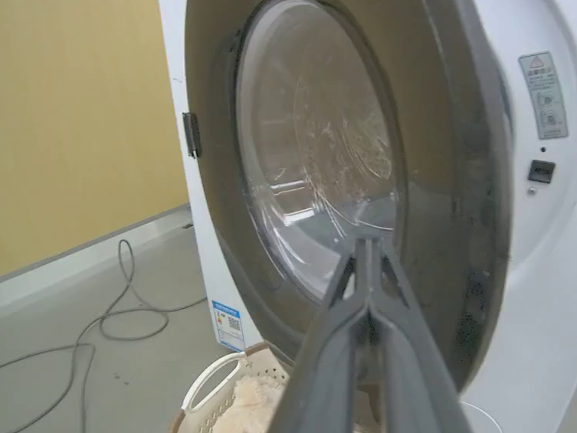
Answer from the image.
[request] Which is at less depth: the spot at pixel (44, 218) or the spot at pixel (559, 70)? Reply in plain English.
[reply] That's the spot at pixel (559, 70).
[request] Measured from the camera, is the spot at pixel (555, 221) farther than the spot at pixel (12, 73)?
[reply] nope
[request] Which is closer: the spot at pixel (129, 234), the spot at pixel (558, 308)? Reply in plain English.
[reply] That would be the spot at pixel (558, 308).
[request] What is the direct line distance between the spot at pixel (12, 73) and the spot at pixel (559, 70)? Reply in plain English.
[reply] About 1059 mm.
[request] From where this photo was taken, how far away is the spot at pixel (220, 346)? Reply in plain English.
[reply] I'd estimate 838 mm.
